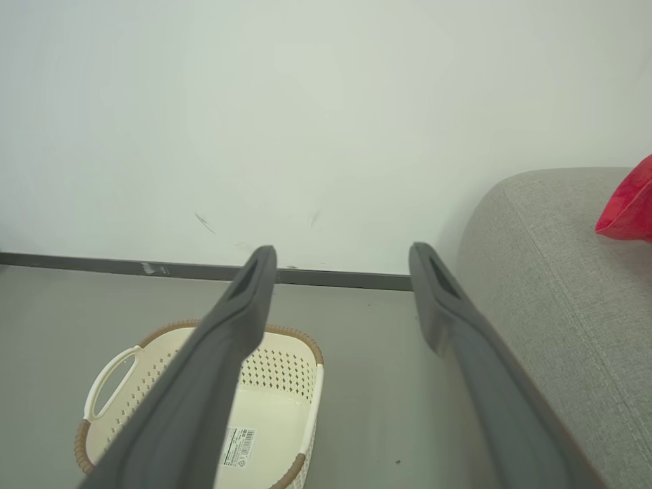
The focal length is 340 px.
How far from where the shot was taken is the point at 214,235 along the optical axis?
0.76m

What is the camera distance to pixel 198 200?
705 millimetres

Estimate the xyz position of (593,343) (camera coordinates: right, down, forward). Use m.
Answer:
(0.206, 0.076, 0.252)

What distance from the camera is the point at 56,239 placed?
0.86 meters

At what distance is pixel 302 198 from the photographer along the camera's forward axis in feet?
2.16

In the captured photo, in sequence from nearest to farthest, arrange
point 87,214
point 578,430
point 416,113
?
point 578,430, point 416,113, point 87,214

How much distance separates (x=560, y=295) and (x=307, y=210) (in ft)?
1.52

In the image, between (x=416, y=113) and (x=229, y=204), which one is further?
(x=229, y=204)

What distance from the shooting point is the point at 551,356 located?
0.28 metres

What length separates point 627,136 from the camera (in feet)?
1.58

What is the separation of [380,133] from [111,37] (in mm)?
468

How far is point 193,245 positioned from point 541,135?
2.353ft

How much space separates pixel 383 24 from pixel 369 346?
0.54 meters

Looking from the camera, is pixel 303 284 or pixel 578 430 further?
pixel 303 284

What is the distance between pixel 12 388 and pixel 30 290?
332 mm

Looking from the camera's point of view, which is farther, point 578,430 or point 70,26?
point 70,26

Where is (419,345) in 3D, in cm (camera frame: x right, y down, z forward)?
(18.0, 19.4, 64.5)

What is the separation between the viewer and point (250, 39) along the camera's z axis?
499 mm

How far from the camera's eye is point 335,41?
1.575ft

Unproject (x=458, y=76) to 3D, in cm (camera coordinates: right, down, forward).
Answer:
(19.1, -24.2, 47.8)

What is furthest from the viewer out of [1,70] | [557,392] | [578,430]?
[1,70]

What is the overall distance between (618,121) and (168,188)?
31.03 inches

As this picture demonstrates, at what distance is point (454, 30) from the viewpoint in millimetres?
445
